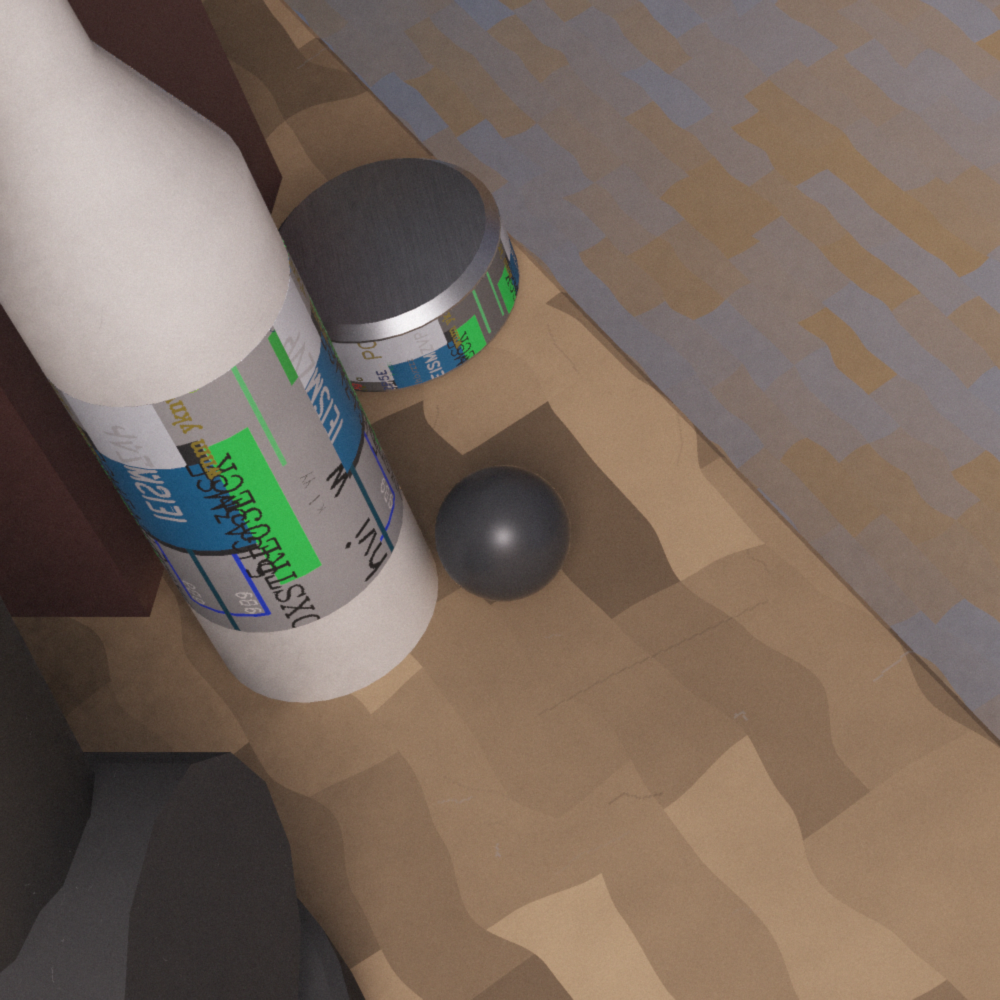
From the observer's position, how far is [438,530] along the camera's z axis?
0.77m

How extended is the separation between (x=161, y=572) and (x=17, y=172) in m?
0.23

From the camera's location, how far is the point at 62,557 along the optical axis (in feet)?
2.61

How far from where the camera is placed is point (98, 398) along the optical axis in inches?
26.21

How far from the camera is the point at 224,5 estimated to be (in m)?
1.00

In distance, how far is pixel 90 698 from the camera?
80.3cm

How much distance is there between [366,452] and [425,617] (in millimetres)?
74

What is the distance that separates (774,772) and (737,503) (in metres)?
0.10

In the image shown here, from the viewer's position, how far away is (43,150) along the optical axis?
61.5cm

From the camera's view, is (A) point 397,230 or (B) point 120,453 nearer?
(B) point 120,453

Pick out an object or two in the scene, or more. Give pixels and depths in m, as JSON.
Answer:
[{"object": "ball", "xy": [502, 533], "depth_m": 0.751}]

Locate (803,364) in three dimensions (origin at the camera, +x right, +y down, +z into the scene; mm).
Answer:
(249, -111, 2018)

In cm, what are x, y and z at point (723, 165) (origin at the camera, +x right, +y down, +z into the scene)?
(19.8, -29.6, 218.0)

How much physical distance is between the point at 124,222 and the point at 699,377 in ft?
4.71

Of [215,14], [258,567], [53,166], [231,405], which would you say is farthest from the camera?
[215,14]

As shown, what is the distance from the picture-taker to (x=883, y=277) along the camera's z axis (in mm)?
2053

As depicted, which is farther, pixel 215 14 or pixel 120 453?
pixel 215 14

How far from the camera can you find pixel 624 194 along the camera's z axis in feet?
7.18
